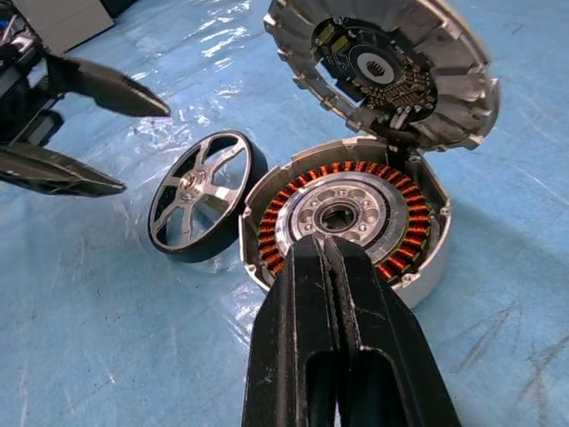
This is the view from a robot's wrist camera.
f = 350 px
[request] Checking: how far is the point at (231, 223) from the point at (329, 160)?
A) 13 cm
B) 6 cm
[reply] B)
[request] Quick one: how much further out is the point at (329, 160) than the point at (507, 326)?
A) 7 cm
B) 5 cm
[reply] B)
[request] The point at (205, 414) — depth?
A) 7 cm
B) 15 cm
[reply] B)
[request] Compute the depth of the point at (126, 391) in camera coordinates.
A) 17 cm
B) 24 cm
C) 34 cm
[reply] A)
[request] From the camera, how far is the point at (339, 210)?
A) 35 cm
B) 16 cm
C) 159 cm
D) 74 cm
[reply] B)
[request] Of the two, the point at (460, 346) and the point at (231, 223), which one is farther back?
A) the point at (231, 223)
B) the point at (460, 346)
[reply] A)
[request] Estimate the distance that separates the point at (339, 210) and the point at (460, 346).
A) 7 cm
B) 16 cm
[reply] A)
